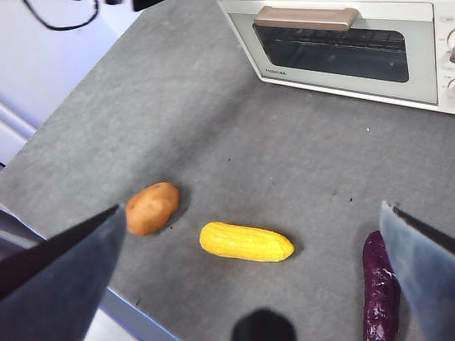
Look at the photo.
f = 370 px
the eggplant side-to-side offset from the gripper axis ... right by 5.1 inches
hand-cam up/down offset from the tool axis to the yellow corn cob ... down by 8.8 inches
sideways offset of the yellow corn cob from fingertips ... left by 1.8 inches
lateral and vertical gripper move to the handle at 306,19 ... right by 2.2 inches, then up by 1.9 inches
Up/down (gripper camera) from the gripper axis to the eggplant ... down
the eggplant distance from lens ... 15.4 inches
the yellow corn cob along-axis offset from the jaw tips ... 11.5 inches
